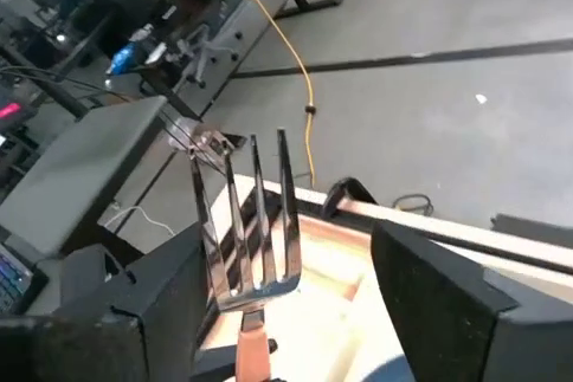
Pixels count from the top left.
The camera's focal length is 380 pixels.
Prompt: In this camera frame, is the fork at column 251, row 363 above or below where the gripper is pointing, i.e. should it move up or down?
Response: Down

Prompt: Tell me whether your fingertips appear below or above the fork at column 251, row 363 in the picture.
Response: Above

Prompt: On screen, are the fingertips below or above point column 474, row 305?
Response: Above

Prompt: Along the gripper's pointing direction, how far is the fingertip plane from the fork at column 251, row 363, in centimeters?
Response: Roughly 5.9cm

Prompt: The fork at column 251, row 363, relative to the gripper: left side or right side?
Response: Left

